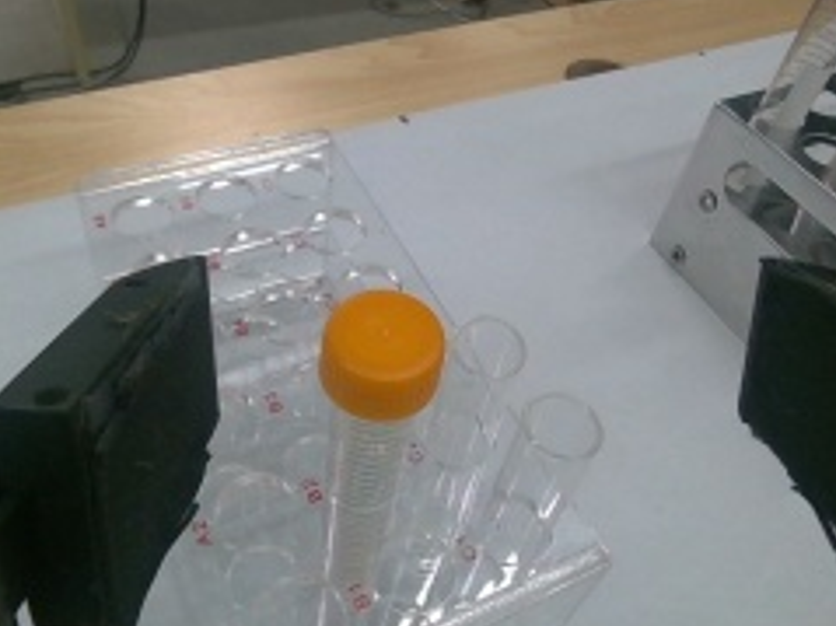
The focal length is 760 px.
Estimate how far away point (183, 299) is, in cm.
8.8
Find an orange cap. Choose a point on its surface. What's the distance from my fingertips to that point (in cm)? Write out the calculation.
Where the fingertips would meet: at (470, 337), depth ≈ 11.2 cm
Orange cap: at (383, 330), depth ≈ 12.6 cm
Forward = object depth − fingertip depth = 12.6 − 11.2 = 1.4 cm
Right of the fingertips ≈ -1.3 cm
Down from the fingertips ≈ 0.0 cm
Distance = √(forward² + right² + down²) = √(1.4² + (-1.3)² + 0.0²) = 1.9 cm
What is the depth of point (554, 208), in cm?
34.0
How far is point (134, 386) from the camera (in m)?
0.072
